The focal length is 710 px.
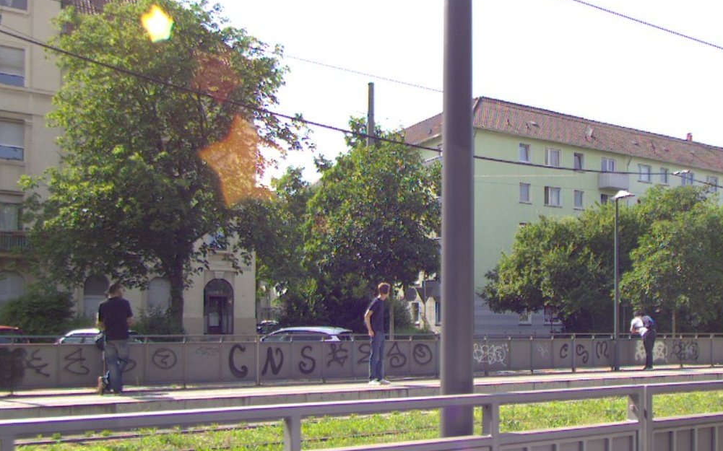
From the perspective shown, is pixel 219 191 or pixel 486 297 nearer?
pixel 219 191

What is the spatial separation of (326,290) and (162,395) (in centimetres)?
1964

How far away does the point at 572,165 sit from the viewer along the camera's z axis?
2132 inches

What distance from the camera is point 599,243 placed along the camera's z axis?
125 ft

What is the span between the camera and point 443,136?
2.42m

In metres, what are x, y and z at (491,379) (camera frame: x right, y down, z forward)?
(2.54, 2.88, 13.52)

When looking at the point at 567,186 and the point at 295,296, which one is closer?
the point at 295,296

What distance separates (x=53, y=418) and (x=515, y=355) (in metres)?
10.8

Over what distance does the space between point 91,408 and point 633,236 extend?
34016 mm

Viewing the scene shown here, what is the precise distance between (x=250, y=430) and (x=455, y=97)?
295 inches

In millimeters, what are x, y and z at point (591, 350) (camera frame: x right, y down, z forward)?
(6077, 3159, 18364)

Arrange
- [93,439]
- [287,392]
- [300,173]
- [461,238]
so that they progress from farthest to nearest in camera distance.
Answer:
[300,173] → [287,392] → [93,439] → [461,238]

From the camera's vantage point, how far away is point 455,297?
7.67 ft

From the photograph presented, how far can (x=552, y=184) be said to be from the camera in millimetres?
53645

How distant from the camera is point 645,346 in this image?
60.5ft

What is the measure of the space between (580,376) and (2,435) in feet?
35.6

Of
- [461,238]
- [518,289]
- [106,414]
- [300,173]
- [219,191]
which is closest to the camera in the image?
[461,238]

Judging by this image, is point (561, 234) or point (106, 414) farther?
point (561, 234)

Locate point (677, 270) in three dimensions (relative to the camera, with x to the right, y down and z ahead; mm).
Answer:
(14287, 1922, 31645)

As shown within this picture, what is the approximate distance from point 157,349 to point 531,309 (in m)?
41.3

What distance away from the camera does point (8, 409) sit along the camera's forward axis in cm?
950

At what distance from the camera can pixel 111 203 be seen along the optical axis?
2388 centimetres

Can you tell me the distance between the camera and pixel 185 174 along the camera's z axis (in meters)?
23.2
